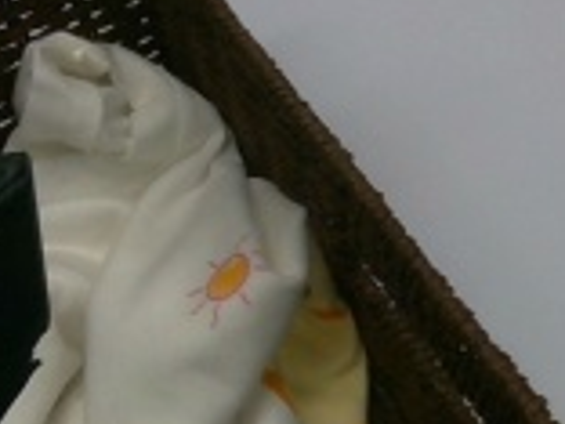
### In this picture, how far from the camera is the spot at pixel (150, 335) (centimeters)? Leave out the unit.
23.5

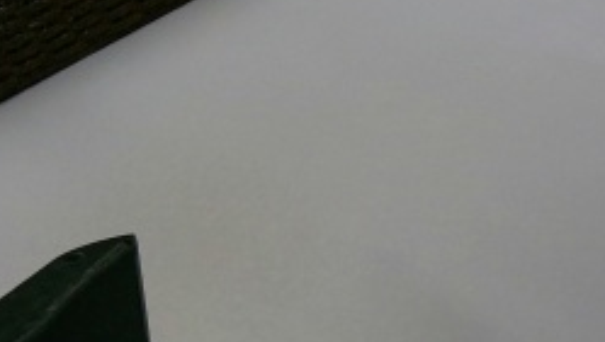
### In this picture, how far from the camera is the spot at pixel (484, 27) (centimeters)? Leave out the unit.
34.5

